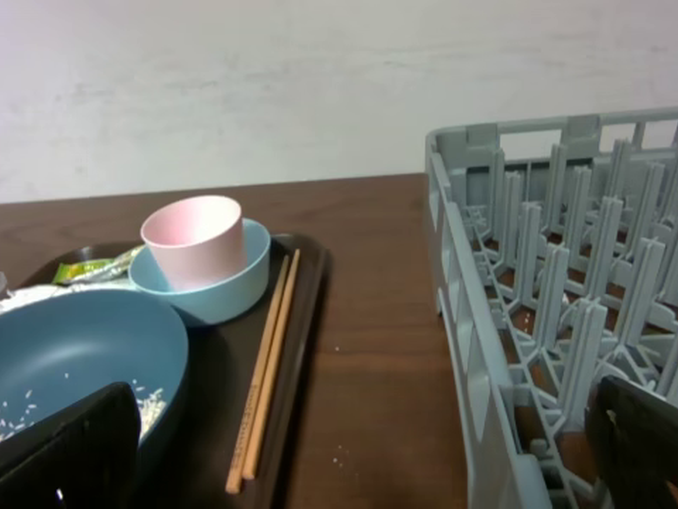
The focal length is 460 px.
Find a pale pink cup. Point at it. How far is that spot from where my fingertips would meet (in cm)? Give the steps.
Where the fingertips would meet: at (355, 421), depth ≈ 9.5 cm
Pale pink cup: at (188, 221), depth ≈ 37.9 cm
Ahead = object depth − fingertip depth = 37.9 − 9.5 = 28.4 cm
Right of the fingertips ≈ -13.8 cm
Down from the fingertips ≈ -6.1 cm
Straight-line distance = √(ahead² + right² + down²) = √(28.4² + (-13.8)² + (-6.1)²) = 32.2 cm
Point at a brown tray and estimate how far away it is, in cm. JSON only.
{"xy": [185, 481], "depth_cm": 26.4}
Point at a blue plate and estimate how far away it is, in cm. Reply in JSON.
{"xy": [88, 340], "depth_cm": 35.1}
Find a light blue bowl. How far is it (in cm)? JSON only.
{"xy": [211, 304], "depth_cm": 36.1}
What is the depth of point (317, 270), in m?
0.428
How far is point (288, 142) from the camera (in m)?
0.603
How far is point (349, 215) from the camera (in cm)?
53.3
